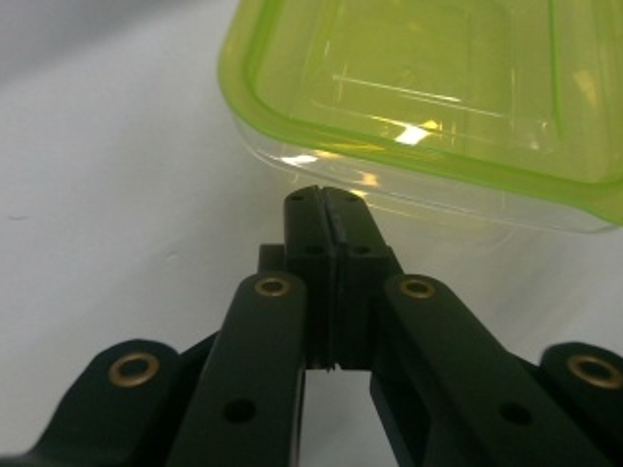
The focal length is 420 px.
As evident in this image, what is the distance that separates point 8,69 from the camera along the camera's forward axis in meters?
0.154

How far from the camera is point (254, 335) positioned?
0.065m

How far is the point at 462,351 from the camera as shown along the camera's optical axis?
0.063 meters

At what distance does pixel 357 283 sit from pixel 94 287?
8.7 cm

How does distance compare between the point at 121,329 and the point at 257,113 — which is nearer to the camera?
the point at 121,329

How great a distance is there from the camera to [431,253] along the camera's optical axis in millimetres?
143

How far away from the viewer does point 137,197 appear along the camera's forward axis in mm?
140

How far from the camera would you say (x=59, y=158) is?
0.466ft

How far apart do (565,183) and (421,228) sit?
53mm

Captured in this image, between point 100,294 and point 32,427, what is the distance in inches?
1.52

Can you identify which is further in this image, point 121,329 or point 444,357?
point 121,329

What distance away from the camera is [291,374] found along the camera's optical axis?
57mm

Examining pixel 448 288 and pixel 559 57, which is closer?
pixel 448 288

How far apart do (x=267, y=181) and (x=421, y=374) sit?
0.322ft

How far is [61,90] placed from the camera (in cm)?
15.3

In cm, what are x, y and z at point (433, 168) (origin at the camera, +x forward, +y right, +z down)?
(14.5, 4.1, -2.2)

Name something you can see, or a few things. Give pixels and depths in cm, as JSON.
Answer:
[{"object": "tub", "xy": [452, 88], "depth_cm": 17.4}]

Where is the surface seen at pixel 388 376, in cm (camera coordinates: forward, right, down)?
(7.8, 1.4, 2.6)
